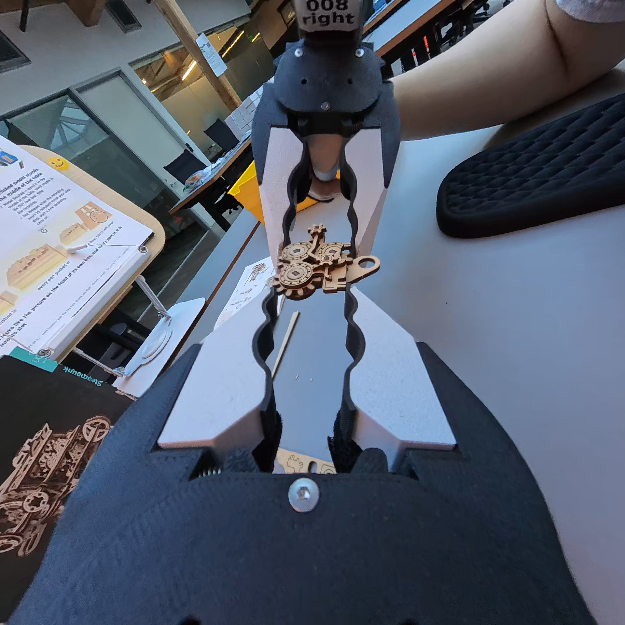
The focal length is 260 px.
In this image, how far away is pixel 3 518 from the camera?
23.3 centimetres

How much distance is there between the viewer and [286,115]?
7.10 inches

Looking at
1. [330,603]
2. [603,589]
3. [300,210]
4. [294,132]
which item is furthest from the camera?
[300,210]

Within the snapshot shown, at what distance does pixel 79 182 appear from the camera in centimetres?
41.8

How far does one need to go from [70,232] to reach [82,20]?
5.87m

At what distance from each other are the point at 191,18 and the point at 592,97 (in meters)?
7.28

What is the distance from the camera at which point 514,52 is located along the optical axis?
0.813ft

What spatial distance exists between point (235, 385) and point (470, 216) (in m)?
0.25

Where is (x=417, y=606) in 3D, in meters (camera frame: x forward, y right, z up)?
(0.038, 0.015, -0.043)

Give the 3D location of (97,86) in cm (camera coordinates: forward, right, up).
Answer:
(377.0, -309.5, 325.5)

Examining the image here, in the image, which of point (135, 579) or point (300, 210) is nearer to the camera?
point (135, 579)

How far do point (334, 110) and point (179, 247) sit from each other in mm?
5428

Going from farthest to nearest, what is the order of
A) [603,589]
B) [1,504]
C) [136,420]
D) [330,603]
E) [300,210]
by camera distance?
[300,210] → [1,504] → [603,589] → [136,420] → [330,603]

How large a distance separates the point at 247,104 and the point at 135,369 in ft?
10.45

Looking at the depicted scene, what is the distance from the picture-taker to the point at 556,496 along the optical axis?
0.12 meters

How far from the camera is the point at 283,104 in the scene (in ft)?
0.57

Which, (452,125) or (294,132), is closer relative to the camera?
(294,132)

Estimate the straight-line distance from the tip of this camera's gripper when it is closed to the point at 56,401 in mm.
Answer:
309

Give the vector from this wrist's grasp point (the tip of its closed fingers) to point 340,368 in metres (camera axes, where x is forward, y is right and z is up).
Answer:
(0.084, 0.026, -0.065)

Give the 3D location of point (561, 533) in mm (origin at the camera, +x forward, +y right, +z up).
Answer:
(115, 109, -97)

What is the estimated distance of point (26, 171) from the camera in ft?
1.24

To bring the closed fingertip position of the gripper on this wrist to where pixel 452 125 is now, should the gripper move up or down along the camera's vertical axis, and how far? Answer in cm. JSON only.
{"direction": "up", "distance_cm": 19.0}

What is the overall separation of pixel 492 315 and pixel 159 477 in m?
0.21

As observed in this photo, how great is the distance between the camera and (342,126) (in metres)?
0.18

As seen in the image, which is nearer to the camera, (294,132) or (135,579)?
(135,579)

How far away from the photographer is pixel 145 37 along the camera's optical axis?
4.36 metres

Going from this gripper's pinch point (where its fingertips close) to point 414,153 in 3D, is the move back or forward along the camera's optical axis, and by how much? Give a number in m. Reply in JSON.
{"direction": "forward", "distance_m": 0.257}
